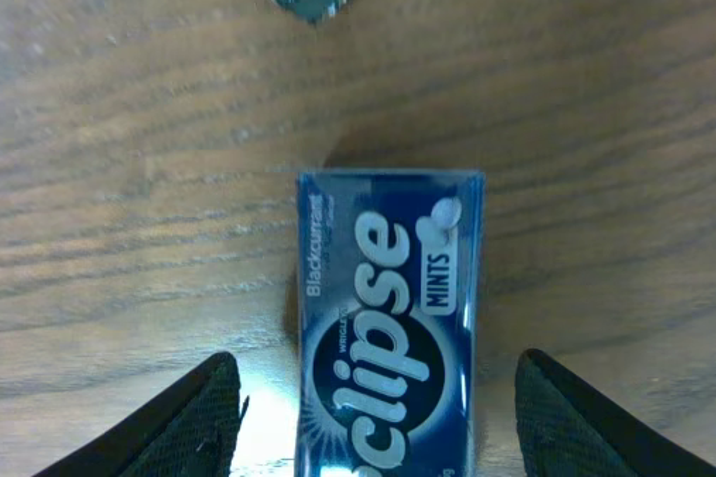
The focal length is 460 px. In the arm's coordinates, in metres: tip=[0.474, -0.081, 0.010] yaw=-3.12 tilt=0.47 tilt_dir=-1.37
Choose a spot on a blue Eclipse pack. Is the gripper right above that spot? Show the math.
Blue Eclipse pack: at (390, 225)
Where the gripper would land: (370, 389)
Offset right in the picture ≈ 0.004 m
Offset up in the picture ≈ 0.034 m
Picture right, in the arm's axes = (cos(yaw), sin(yaw)) = (cos(-3.12), sin(-3.12)) = (-1.000, -0.022)
Picture up, in the arm's axes = (-sin(yaw), cos(yaw)) = (0.022, -1.000)
Move = offset right * picture right + offset up * picture up = 0.004 * (-1.000, -0.022) + 0.034 * (0.022, -1.000) = (-0.003, -0.034) m
New position = tip + move = (0.474, -0.081) + (-0.003, -0.034) = (0.471, -0.115) m
Length of the move = sqrt((-0.003)^2 + (-0.034)^2) = 0.034 m
Lined up (within 0.02 m)? 0.034 >= 0.02, so no
